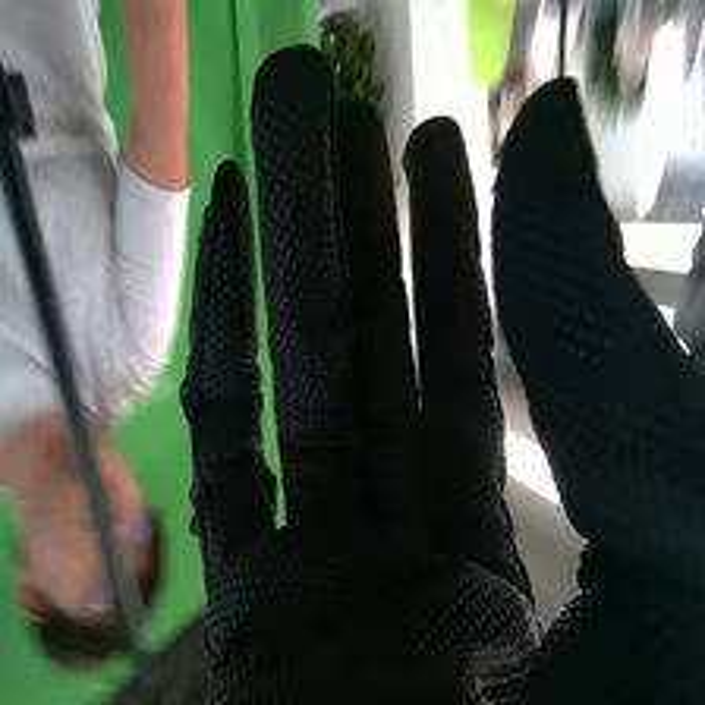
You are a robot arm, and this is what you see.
Of the point at (209, 130) and the point at (11, 413), the lower depth value goes to the point at (11, 413).
Looking through the camera, the point at (83, 73) is about 55.4cm away.
The distance from the point at (11, 413) to the point at (155, 121) is 33.1cm.
When the point at (196, 73) and the point at (155, 146) are compared by camera distance, the farther is the point at (196, 73).
The distance from the point at (196, 73) to the point at (209, 158) is 13.9cm.
The camera is separated from the point at (209, 158) by 110.9cm.
